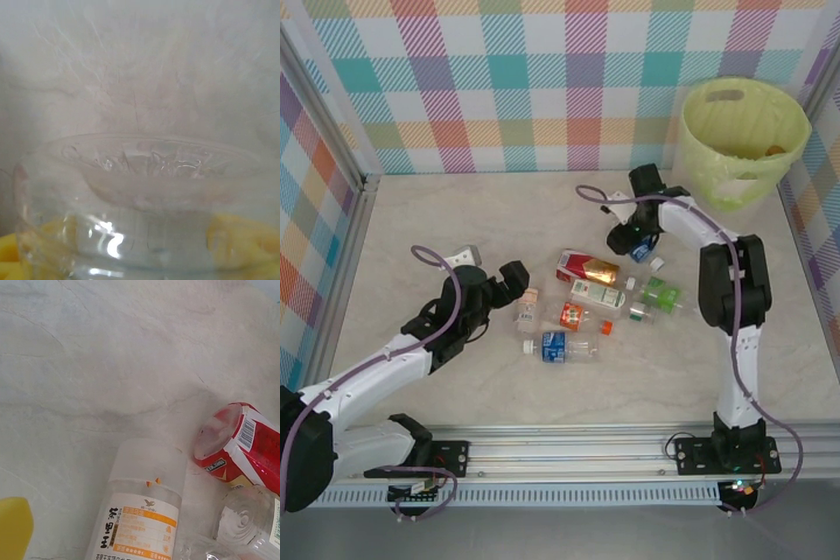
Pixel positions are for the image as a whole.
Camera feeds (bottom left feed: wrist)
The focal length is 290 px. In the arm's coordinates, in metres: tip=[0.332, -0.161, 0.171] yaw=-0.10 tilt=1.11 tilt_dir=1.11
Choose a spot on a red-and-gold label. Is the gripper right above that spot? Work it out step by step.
Red-and-gold label: pixel (263, 453)
Going straight down, the gripper lands at: (49, 546)
Error right in the image: about 0.149 m
Error up in the image: about 0.076 m
Image right, in the arm's axes = (cos(yaw), sin(yaw)) = (cos(-0.10), sin(-0.10)) = (0.995, -0.100)
Image up, in the arm's axes = (-sin(yaw), cos(yaw)) = (0.100, 0.995)
Move = error right * image right + error up * image up = 0.149 * (0.995, -0.100) + 0.076 * (0.100, 0.995) = (0.156, 0.061) m
Target = tip + move = (0.332, -0.161) + (0.156, 0.061) = (0.488, -0.100) m
Distance to move = sqrt(0.156^2 + 0.061^2) = 0.168 m
Lined up (within 0.02 m)? 0.168 >= 0.02, so no
